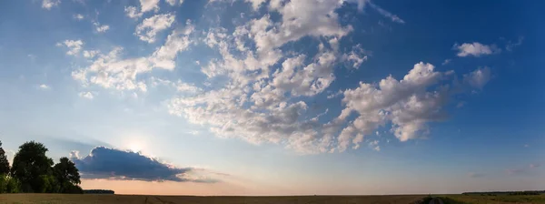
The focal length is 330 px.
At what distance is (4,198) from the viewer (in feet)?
157

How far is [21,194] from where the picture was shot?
191ft

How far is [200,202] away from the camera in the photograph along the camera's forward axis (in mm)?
56812

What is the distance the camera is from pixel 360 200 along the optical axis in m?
77.6

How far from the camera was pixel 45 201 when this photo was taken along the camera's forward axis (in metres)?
43.1

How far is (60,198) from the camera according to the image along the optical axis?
5125cm

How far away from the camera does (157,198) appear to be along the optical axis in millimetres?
58938

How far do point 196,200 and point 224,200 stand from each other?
205 inches

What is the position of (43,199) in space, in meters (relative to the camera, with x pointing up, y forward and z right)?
(-13.79, 46.53, -32.40)

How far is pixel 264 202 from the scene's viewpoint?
186ft

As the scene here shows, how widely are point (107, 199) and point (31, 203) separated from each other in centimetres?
1233

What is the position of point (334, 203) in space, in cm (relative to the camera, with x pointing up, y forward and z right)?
(-2060, 6700, 1266)

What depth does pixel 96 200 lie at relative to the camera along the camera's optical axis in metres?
49.3

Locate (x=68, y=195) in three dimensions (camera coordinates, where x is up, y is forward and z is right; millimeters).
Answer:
(-17162, 60719, -37588)
